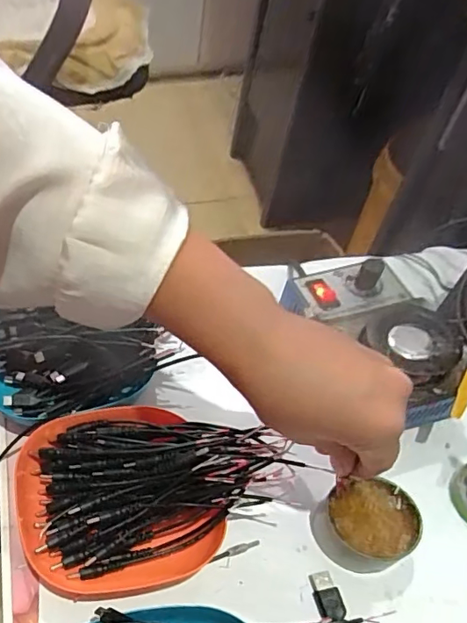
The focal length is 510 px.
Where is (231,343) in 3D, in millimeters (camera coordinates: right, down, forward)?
(-4, 21, 287)

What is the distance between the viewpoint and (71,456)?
1.111 feet

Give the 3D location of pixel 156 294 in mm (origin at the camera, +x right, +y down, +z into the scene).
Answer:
(-43, -5, 290)

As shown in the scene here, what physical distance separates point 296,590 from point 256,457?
0.098 metres

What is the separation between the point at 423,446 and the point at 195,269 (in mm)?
262

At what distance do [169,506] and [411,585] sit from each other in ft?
0.578

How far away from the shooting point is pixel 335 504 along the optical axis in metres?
0.353

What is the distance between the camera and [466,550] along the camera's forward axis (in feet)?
1.239

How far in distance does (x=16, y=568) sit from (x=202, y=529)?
133 mm

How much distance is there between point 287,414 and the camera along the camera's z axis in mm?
301

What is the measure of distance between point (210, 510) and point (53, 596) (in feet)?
0.403

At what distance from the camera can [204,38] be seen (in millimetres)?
1785

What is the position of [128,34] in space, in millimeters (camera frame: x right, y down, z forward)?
(-177, -379, 928)

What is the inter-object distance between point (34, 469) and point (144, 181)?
0.658 ft

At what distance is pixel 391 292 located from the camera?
1.637ft

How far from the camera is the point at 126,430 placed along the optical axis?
0.361 meters

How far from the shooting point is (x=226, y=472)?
33.6 centimetres

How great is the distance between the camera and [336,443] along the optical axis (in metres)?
0.303
